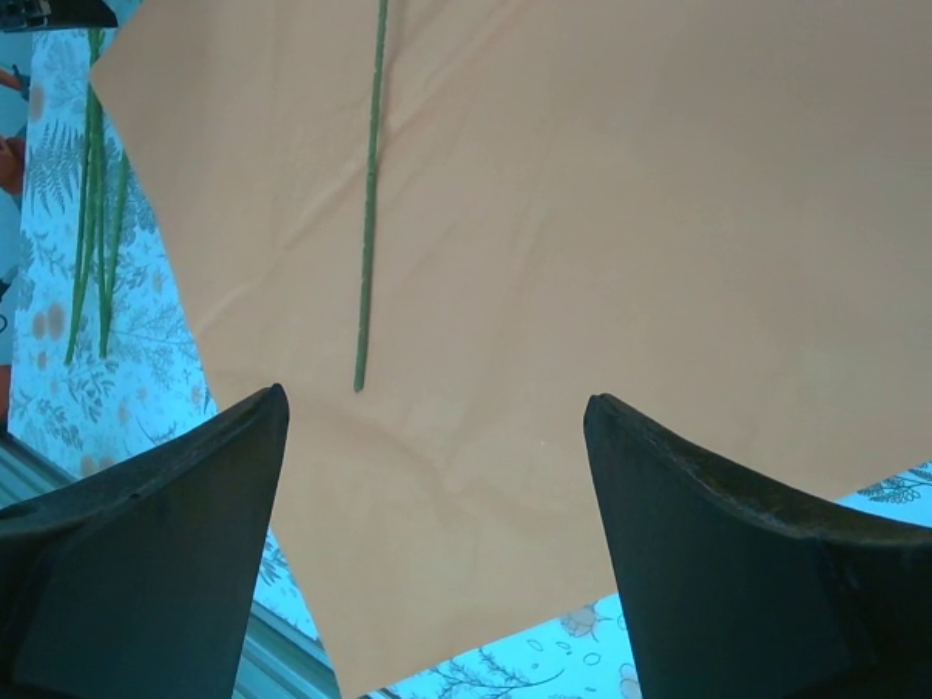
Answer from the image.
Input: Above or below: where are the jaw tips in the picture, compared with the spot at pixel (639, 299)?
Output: below
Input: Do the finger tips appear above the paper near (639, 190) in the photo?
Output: no
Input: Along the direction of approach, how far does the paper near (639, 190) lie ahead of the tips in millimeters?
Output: approx. 150 millimeters
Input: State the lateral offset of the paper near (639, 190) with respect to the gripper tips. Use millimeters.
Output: 94 millimeters to the right
